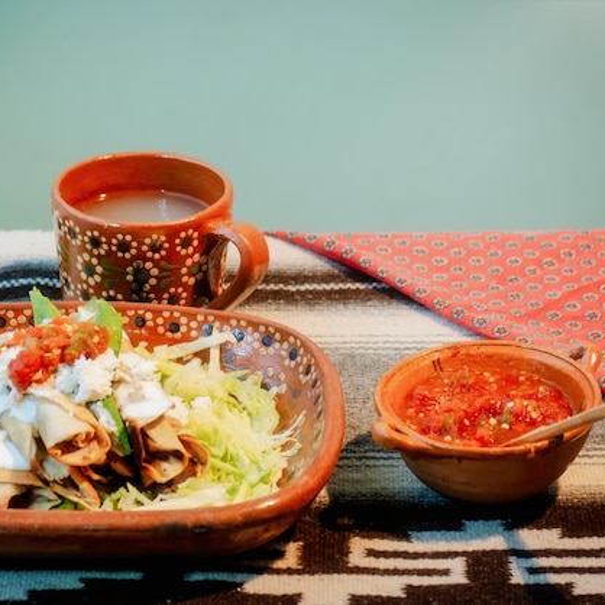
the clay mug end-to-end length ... 125 mm.
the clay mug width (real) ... 84 mm.
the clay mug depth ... 816 mm.
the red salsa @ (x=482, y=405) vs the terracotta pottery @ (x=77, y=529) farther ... The red salsa.
